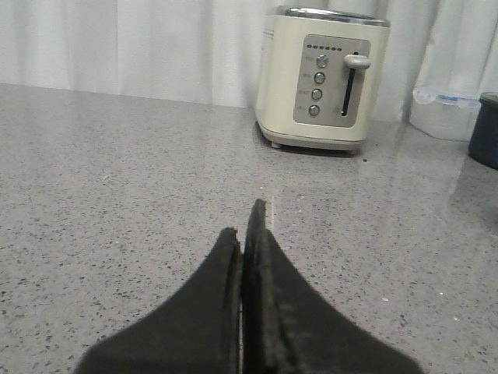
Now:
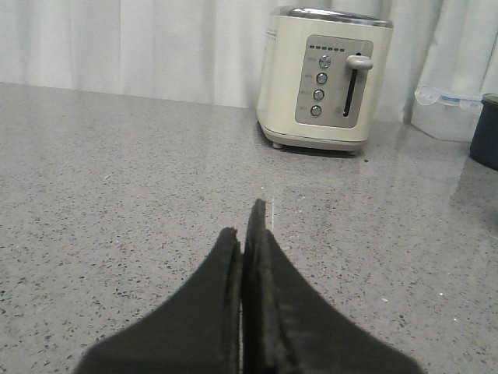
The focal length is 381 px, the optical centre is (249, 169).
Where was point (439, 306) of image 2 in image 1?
[439, 306]
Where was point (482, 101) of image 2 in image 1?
[480, 100]
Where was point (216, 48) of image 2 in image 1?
[215, 48]
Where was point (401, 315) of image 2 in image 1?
[401, 315]
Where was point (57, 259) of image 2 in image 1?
[57, 260]
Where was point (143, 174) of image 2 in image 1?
[142, 174]
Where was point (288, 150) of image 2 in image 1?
[287, 150]
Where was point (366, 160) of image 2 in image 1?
[364, 160]
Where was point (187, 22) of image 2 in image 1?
[186, 22]
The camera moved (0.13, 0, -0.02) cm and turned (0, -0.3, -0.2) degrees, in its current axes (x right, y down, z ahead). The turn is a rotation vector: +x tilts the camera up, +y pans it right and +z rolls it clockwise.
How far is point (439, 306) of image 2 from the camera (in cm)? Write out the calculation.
In image 1: (439, 306)
Lens distortion: small
With the camera's turn undone = (439, 306) rotated by (0, 0.3, 0.2) degrees = (441, 307)
Shift in x = 441 - 439 = 2 px, too small to triangulate
Depth ≈ 25.2 cm
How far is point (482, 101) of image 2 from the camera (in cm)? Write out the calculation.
In image 1: (480, 100)
Lens distortion: small
With the camera's turn undone = (480, 100) rotated by (0, 0.3, 0.2) degrees = (483, 101)
Shift in x = 483 - 482 = 1 px, too small to triangulate
Depth ≈ 56.5 cm
